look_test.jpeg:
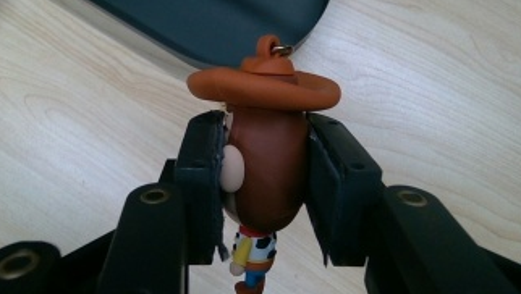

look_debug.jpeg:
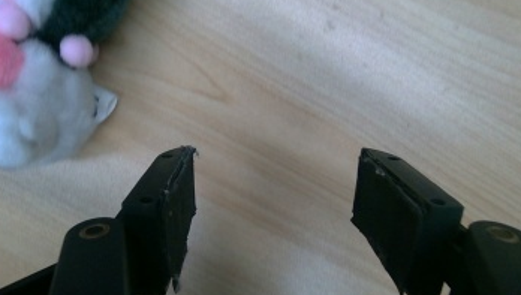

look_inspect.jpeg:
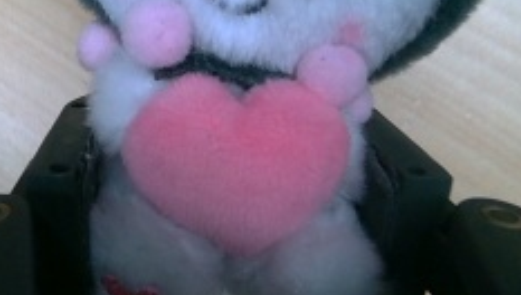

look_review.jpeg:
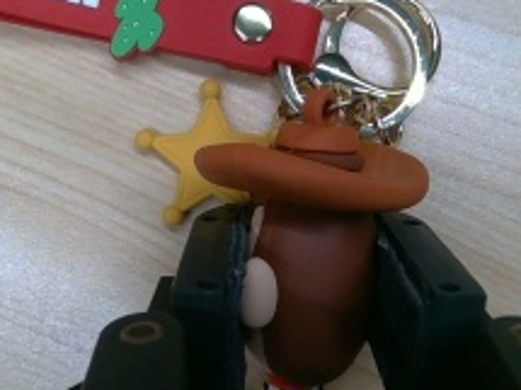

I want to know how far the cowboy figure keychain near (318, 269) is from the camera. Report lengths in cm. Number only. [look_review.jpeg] 8.4
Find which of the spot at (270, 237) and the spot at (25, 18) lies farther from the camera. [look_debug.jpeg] spot at (270, 237)
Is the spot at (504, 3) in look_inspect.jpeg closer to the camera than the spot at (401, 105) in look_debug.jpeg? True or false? false
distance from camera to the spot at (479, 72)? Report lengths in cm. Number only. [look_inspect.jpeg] 20.9
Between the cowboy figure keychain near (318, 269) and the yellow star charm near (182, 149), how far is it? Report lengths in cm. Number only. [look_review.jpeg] 4.0
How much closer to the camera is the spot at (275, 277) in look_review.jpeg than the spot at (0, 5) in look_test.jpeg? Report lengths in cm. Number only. 18.4
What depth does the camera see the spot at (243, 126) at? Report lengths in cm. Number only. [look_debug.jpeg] 13.9
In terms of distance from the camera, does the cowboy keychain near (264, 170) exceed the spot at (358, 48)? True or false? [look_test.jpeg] false
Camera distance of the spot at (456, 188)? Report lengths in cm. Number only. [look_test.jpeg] 28.5
